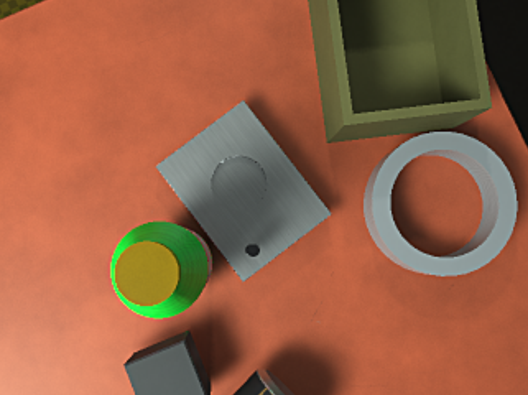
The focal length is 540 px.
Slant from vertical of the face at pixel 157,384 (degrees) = 90
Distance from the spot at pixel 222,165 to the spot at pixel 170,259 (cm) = 15.1
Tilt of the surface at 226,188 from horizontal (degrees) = 0
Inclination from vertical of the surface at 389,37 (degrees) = 90
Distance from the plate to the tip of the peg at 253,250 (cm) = 3.2
